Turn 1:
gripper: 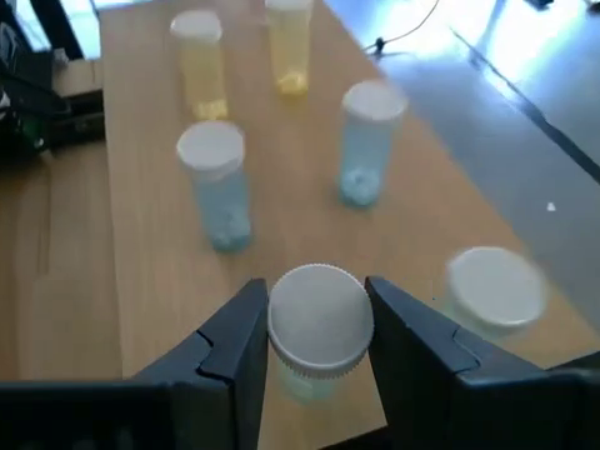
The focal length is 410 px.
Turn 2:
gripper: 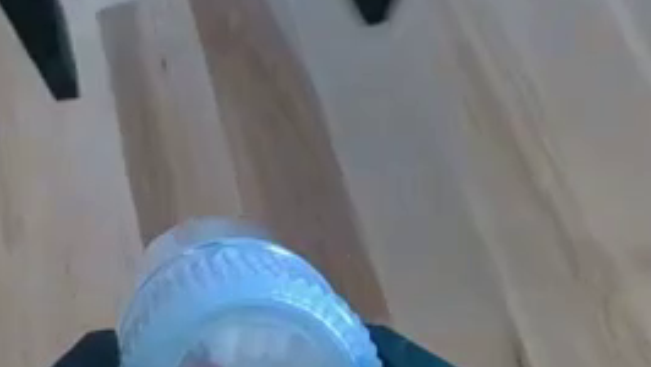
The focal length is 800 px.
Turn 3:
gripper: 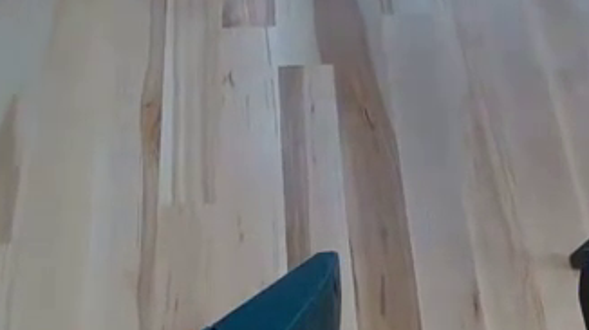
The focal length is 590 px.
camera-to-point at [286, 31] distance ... 20 in
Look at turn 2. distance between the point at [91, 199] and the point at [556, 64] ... 8 in
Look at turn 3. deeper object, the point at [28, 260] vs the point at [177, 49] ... the point at [177, 49]
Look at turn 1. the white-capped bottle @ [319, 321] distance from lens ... 4 in
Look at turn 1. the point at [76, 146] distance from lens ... 18 in
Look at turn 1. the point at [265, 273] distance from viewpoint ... 8 in
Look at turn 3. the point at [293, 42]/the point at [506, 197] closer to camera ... the point at [506, 197]
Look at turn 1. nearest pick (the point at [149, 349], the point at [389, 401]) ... the point at [389, 401]
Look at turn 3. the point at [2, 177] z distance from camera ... 18 in
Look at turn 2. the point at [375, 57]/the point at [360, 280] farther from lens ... the point at [375, 57]
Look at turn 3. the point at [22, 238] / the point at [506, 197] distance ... 13 in
